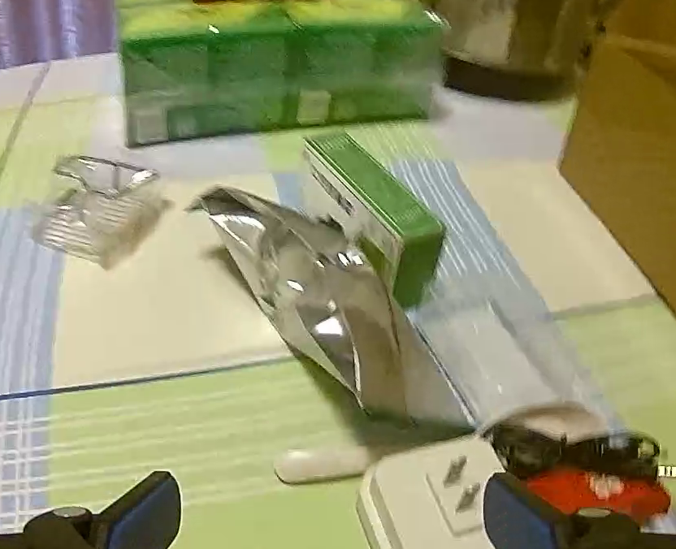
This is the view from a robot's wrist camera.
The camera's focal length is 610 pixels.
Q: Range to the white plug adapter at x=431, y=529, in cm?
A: Approximately 21.8 centimetres.
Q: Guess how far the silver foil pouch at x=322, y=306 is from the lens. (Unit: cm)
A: Approximately 27.8 centimetres.
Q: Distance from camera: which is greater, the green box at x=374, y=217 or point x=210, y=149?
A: Point x=210, y=149.
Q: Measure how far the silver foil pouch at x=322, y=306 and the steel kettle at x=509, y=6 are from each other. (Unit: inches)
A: Approximately 17.1 inches.
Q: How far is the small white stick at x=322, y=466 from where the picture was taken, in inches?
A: Approximately 10.5 inches.
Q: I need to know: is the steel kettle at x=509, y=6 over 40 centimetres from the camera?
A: Yes.
